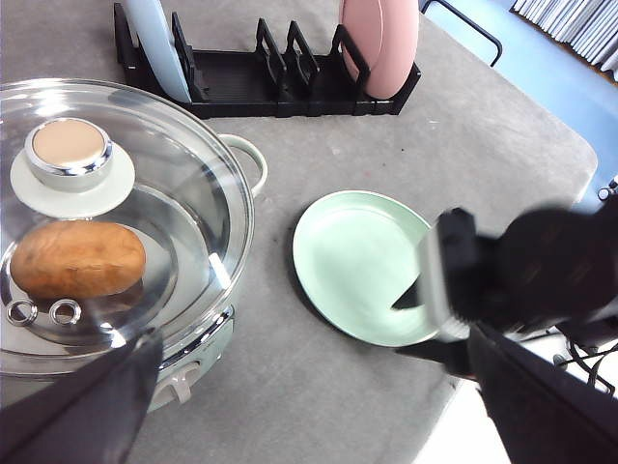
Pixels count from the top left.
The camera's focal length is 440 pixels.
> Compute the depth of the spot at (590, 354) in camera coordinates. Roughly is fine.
I'd say 0.55 m.
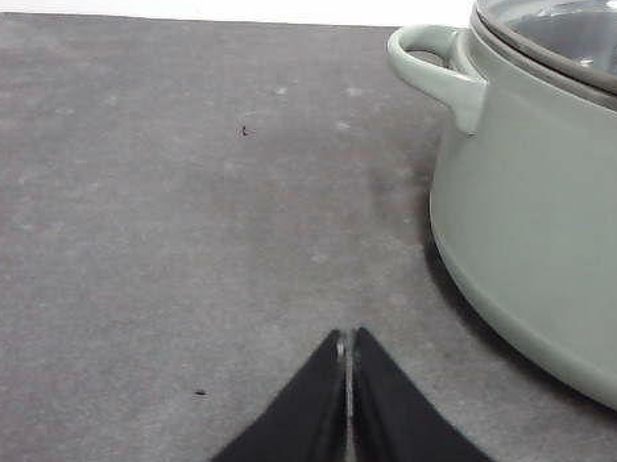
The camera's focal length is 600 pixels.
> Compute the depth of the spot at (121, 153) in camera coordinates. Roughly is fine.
I'd say 0.43 m.
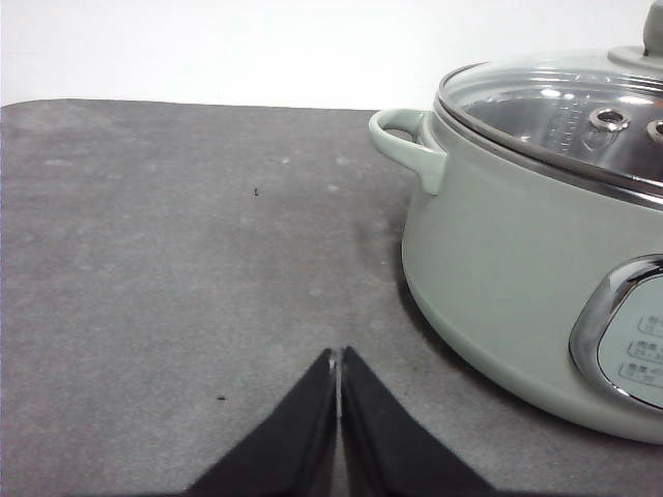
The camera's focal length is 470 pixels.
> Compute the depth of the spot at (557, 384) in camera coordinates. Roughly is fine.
I'd say 0.22 m.
